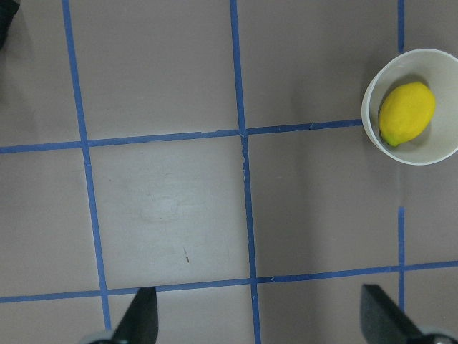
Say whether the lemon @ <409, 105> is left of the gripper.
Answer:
no
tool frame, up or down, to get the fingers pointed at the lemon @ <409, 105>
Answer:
up
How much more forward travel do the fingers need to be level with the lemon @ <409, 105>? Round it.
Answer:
0.30 metres
